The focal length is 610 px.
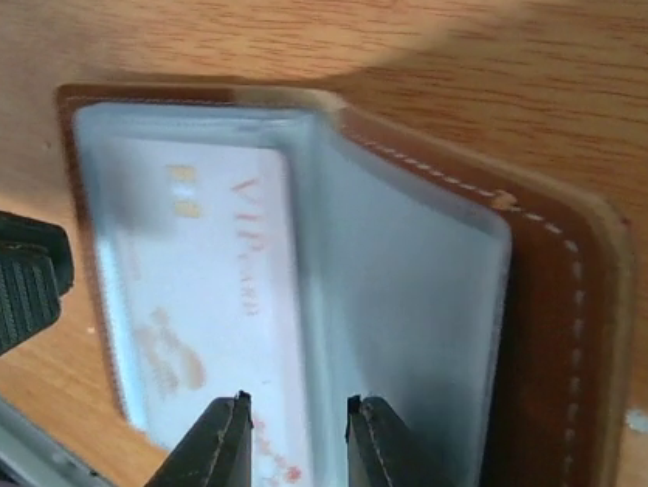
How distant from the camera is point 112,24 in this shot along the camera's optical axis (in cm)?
14.4

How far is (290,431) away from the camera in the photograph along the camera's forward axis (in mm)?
134

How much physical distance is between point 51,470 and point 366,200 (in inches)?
9.37

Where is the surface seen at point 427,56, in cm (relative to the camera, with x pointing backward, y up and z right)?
(-10.3, 3.2, 1.7)

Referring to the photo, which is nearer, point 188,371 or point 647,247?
point 647,247

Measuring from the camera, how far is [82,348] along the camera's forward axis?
20.6 centimetres

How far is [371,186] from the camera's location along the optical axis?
0.108 m

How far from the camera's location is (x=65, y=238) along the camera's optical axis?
0.142 m

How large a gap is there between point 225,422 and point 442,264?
0.042 metres

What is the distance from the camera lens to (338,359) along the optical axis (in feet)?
0.410

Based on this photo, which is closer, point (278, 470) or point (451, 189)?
point (451, 189)

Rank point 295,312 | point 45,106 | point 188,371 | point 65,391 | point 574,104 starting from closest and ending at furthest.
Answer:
1. point 574,104
2. point 295,312
3. point 188,371
4. point 45,106
5. point 65,391

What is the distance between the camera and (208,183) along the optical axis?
0.417 feet

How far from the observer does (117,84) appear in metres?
0.150

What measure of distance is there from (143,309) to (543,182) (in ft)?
0.336

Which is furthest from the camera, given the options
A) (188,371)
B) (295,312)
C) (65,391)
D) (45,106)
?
(65,391)

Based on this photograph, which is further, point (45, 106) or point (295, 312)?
point (45, 106)

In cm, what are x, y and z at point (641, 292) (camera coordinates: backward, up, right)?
(-9.7, -0.7, 4.9)

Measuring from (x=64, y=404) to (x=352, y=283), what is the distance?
0.532ft

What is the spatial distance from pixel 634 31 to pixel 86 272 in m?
0.160

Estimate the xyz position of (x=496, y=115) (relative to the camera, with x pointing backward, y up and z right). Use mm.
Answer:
(-100, 21, 28)

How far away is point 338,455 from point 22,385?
0.556ft

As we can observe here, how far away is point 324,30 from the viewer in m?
0.112
